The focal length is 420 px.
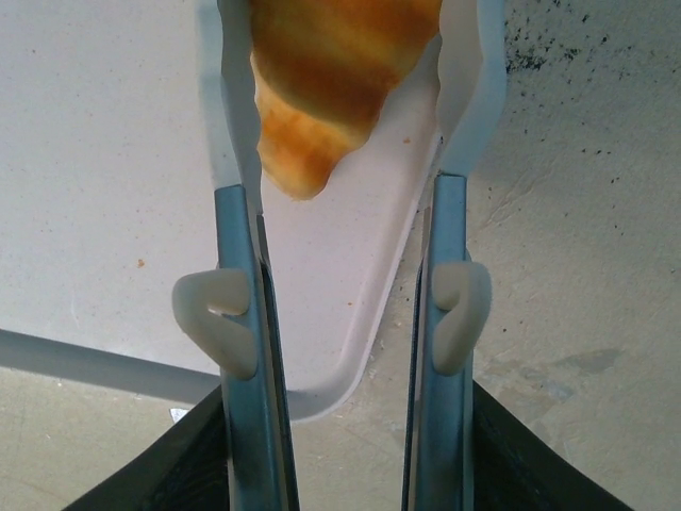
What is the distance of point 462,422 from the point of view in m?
0.073

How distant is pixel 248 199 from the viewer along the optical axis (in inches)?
3.45

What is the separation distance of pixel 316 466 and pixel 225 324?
160 mm

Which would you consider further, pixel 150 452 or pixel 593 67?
pixel 593 67

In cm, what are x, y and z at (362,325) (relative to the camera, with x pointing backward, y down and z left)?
(-18.5, 3.2, -1.0)

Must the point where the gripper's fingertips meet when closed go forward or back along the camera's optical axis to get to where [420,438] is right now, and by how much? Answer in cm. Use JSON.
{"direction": "back", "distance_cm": 2.3}

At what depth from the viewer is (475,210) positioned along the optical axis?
0.584 ft

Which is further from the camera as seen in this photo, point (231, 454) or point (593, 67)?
point (593, 67)

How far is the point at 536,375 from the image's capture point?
0.661ft

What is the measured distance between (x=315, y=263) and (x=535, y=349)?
0.114 meters

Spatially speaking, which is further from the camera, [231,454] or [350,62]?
[350,62]

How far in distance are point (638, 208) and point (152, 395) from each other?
22.7 cm

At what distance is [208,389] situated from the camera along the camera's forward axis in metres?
0.186

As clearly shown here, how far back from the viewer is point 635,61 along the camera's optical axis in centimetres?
16.6

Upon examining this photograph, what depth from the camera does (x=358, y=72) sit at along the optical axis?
12.9cm

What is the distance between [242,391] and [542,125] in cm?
15.8

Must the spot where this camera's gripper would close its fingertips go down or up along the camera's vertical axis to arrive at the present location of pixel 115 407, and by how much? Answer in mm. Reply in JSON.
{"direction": "down", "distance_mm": 39}

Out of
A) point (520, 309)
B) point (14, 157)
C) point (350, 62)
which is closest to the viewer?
point (350, 62)

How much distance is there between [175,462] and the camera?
0.205 ft

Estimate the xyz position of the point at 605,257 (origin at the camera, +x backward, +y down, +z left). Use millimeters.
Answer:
(-187, 2, -120)

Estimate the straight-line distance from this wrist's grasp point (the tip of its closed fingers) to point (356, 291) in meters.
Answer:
0.088

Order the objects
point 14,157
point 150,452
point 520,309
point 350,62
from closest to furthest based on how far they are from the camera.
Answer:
point 150,452
point 350,62
point 14,157
point 520,309

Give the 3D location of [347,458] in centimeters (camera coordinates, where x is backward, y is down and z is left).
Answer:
(-20.7, 10.2, -0.3)

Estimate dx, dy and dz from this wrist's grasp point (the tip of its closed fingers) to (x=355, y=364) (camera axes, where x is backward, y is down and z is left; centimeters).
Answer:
(-8.8, 1.6, -0.5)

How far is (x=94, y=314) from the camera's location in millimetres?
178

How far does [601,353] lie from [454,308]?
167 mm

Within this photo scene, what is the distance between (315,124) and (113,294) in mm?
114
